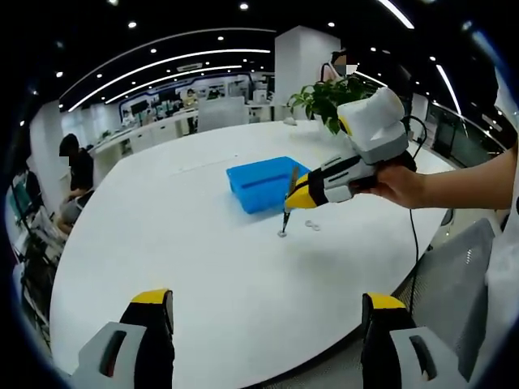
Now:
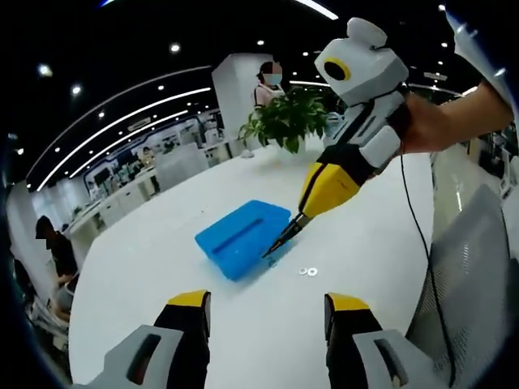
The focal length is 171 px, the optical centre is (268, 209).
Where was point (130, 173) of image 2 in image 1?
[169, 110]
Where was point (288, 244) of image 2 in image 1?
hidden
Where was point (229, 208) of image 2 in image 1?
[262, 160]
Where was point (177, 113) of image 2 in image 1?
[230, 66]
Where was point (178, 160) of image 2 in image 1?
[221, 109]
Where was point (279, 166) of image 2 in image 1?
[317, 140]
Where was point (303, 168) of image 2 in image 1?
[337, 149]
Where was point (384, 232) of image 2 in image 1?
[388, 223]
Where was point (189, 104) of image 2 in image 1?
[245, 60]
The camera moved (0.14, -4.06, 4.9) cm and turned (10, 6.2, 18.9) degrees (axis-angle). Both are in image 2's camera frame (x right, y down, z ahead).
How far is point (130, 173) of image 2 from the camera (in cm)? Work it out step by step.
In image 1: (169, 110)
Lens distortion: too large to triangulate
Depth by eye ~ 367.8 cm
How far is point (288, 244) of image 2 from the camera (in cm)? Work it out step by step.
In image 1: hidden, so can't triangulate
Depth by eye ~ 32.8 cm
